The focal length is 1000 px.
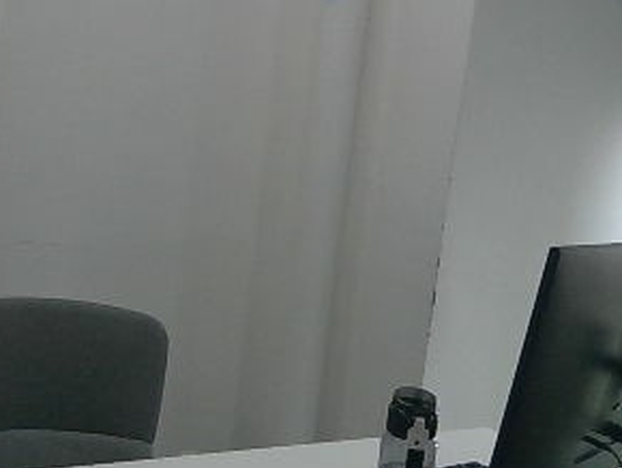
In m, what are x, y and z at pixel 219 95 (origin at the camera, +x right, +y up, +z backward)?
(-0.260, 0.397, -2.893)

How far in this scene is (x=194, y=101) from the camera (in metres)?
2.857

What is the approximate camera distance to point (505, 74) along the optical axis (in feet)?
8.029

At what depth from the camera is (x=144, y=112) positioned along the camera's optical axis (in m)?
2.793

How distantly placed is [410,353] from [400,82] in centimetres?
69.4

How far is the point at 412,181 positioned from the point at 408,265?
0.213 metres

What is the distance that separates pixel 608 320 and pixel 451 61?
4.616ft

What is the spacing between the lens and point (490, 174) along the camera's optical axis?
247.4 centimetres

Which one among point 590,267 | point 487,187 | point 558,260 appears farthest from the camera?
point 487,187

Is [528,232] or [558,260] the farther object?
[528,232]

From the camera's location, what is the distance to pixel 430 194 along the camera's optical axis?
2467mm

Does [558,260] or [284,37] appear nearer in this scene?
[558,260]

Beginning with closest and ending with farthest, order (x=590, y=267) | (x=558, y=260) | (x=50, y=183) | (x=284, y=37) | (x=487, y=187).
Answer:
(x=558, y=260), (x=590, y=267), (x=487, y=187), (x=50, y=183), (x=284, y=37)

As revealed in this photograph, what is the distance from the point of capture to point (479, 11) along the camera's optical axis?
2.367 m

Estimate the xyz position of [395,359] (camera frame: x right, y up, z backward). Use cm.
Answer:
(21.9, -32.4, -255.7)

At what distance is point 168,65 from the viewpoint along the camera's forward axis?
2.804m

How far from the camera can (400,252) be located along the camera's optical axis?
2553 millimetres

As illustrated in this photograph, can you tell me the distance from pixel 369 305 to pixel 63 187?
2.896 ft

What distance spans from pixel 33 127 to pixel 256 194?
0.679m

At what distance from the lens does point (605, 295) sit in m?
1.079

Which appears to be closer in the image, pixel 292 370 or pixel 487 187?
pixel 487 187

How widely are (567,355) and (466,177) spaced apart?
4.694ft

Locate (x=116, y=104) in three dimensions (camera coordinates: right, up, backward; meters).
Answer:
(-0.526, 0.352, -2.752)
